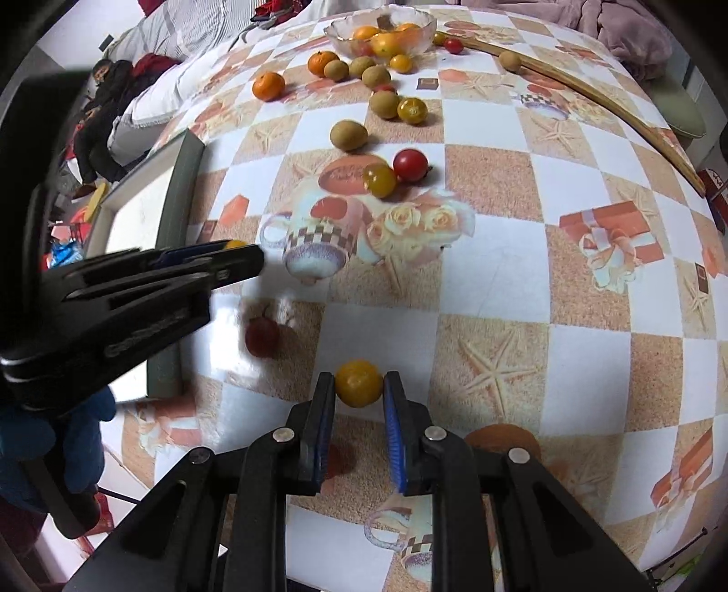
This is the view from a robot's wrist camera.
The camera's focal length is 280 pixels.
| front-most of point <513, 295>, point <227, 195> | Point <513, 295>. |
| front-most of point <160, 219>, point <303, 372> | Point <303, 372>. |
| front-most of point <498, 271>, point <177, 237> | Point <498, 271>. |
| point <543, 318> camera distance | 5.1 inches. |
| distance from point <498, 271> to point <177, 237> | 9.8 inches. |
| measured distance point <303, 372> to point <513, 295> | 5.0 inches. |
